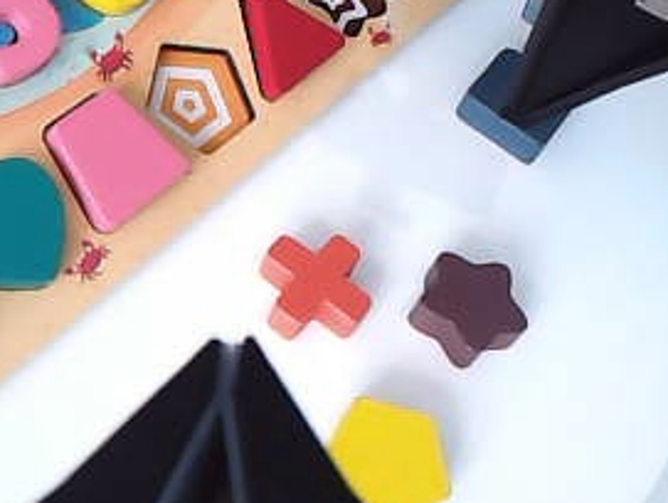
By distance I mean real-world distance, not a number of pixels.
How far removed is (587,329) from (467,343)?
0.06m

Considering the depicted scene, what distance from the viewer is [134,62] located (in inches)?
14.41

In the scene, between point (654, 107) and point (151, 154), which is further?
point (654, 107)

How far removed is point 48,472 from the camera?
12.80 inches

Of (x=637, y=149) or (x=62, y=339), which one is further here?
(x=637, y=149)

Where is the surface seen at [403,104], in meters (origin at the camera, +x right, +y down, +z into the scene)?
(0.025, -0.053, 0.403)

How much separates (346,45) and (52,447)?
0.17 metres

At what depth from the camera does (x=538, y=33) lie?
0.30 metres

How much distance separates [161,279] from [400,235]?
0.09 metres

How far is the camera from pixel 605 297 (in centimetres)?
41.1

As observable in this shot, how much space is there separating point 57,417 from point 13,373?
0.02 m

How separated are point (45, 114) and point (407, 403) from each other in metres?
0.15

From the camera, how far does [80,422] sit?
332 millimetres

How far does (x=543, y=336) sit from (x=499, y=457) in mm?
47

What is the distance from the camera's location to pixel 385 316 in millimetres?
377

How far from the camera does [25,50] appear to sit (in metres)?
0.35

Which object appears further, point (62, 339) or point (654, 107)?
point (654, 107)

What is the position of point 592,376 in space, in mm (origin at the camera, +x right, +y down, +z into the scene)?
(91, 43, 400)

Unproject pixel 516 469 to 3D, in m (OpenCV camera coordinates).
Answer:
(0.060, 0.072, 0.378)

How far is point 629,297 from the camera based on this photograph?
0.42 metres

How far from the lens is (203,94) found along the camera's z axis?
1.226 feet
